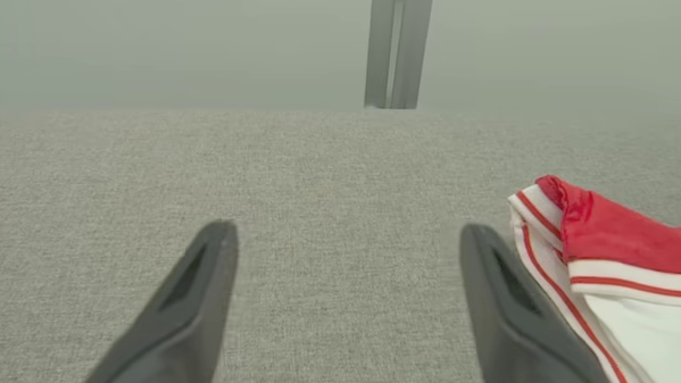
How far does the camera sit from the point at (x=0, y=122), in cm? 44.0 cm
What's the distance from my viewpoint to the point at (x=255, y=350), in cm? 24.2 cm
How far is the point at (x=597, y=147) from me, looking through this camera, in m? 0.439 m
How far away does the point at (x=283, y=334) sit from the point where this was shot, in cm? 24.9 cm
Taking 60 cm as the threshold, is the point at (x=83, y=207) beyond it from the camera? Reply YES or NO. NO
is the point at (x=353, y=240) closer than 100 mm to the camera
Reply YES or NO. NO
